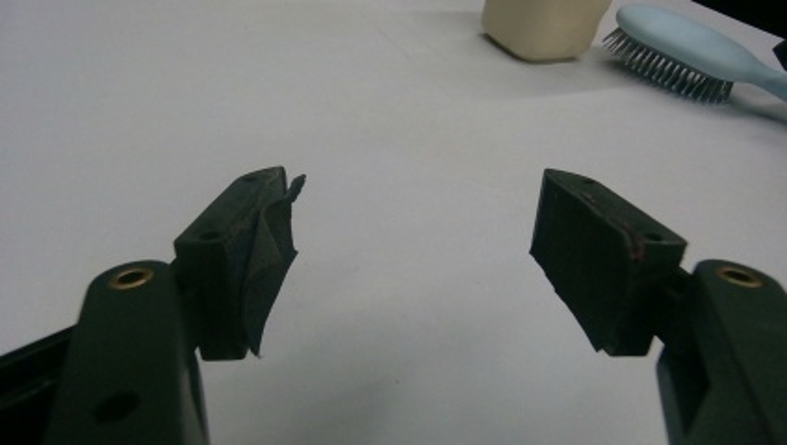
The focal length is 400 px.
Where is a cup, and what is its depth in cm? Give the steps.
Pixel: (542, 26)
Edges: (485, 31), (596, 31)
Apparent size = 596 − 485 = 111 px
Real size ≈ 9.1 cm
Distance = focal length × real size ÷ apparent size = 400 × 9.1 ÷ 111 = 32.8 cm
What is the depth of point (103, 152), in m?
0.192
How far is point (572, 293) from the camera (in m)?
0.095
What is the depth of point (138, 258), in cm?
15.2
